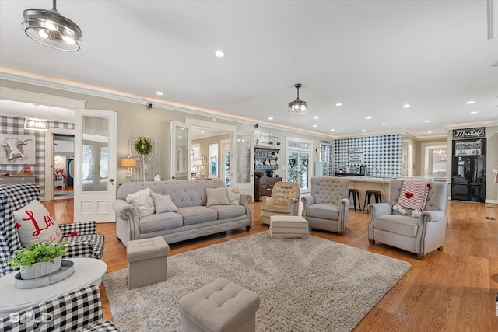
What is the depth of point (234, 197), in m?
4.398
